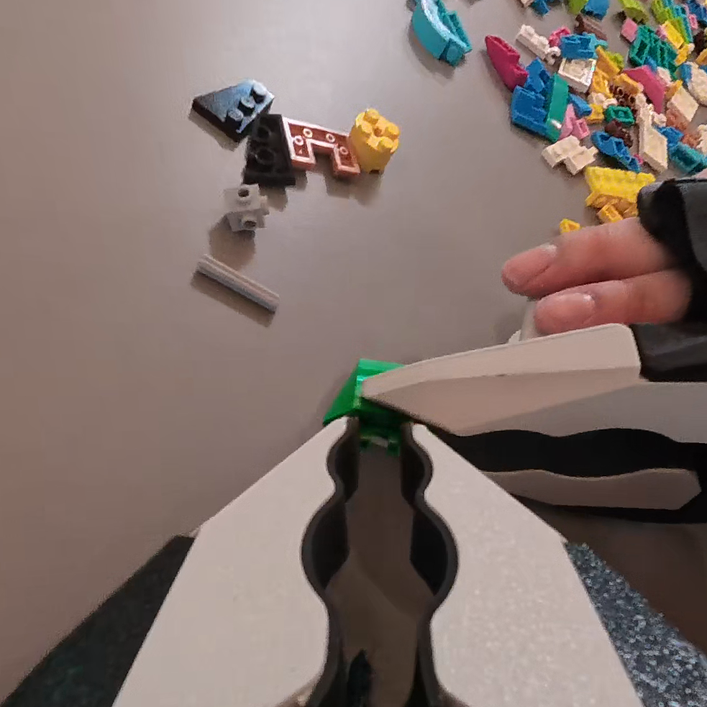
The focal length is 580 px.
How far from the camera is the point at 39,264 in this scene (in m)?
0.150

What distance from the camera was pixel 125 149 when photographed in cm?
17.9

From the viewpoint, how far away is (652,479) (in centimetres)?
15.7

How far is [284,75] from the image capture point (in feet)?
0.735

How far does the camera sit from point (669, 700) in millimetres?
60

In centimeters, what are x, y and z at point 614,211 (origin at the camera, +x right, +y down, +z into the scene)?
(11.5, -5.6, 27.0)

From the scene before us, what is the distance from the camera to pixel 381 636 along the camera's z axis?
0.444ft

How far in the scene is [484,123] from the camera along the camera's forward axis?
0.268 m

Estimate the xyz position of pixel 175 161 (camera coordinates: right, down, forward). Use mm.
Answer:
(-50, -50, 184)

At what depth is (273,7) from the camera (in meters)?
0.239

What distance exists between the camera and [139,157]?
0.180m

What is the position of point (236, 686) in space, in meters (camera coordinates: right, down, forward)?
(-0.014, 0.041, 0.064)
